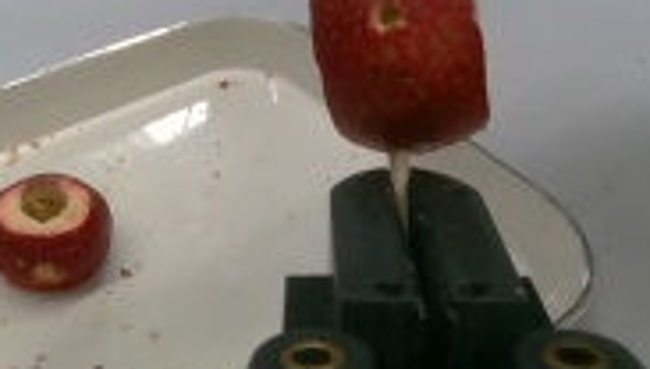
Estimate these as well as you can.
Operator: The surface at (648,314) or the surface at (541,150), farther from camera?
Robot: The surface at (541,150)
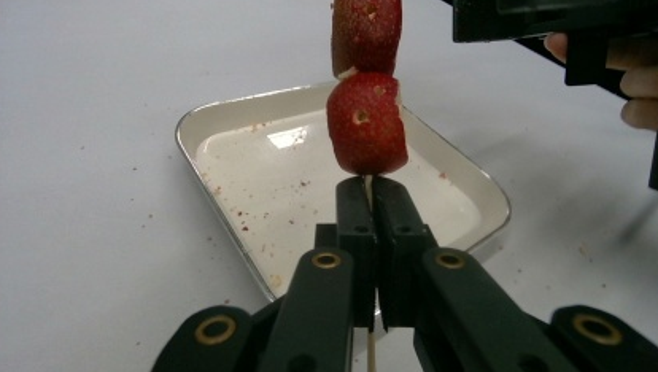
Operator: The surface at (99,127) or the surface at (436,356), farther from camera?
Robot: The surface at (99,127)
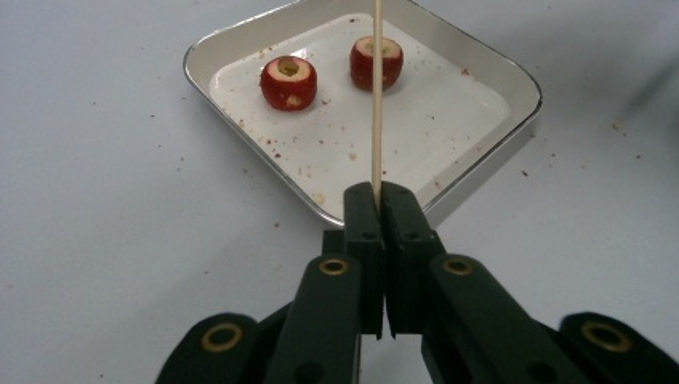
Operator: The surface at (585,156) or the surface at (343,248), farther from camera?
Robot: The surface at (585,156)
